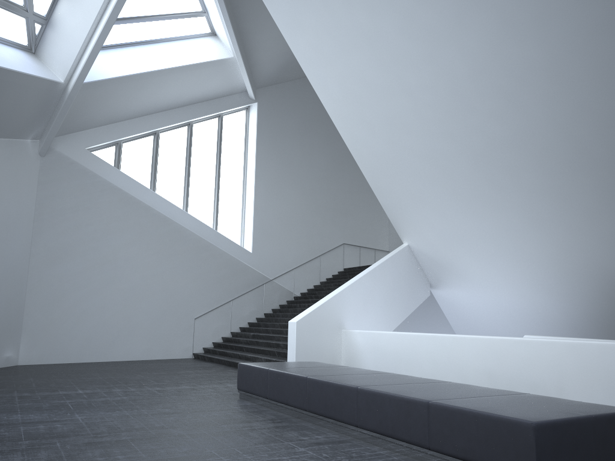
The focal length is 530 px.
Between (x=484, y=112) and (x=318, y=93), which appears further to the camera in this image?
(x=318, y=93)

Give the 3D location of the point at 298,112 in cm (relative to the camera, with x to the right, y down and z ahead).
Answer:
(-39, -491, 2218)

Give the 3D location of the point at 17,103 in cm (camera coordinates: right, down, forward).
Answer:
(-670, -294, 1231)

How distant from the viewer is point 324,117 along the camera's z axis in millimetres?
23357

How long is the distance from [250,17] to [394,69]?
7.45m

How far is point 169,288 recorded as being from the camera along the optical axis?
55.9ft

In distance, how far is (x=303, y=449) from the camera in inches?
213

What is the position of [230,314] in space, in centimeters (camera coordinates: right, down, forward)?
(-268, 293, 1864)

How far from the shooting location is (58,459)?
484cm

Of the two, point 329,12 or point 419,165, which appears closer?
point 329,12

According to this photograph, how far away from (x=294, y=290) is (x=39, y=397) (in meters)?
13.1

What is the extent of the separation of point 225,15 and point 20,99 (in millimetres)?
5829

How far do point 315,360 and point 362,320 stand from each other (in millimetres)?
2302

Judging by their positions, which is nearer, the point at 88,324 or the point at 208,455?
the point at 208,455

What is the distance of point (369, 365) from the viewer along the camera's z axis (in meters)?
12.0

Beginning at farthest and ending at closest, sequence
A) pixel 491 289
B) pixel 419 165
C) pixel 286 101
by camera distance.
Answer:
1. pixel 286 101
2. pixel 491 289
3. pixel 419 165

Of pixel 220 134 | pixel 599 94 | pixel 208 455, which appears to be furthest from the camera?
pixel 220 134

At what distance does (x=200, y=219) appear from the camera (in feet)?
62.0

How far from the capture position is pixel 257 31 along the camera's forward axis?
1719 centimetres

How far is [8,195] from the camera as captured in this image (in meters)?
13.2

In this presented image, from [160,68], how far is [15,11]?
4520 mm

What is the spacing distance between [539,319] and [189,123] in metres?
12.9

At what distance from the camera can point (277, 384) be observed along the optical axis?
764 centimetres
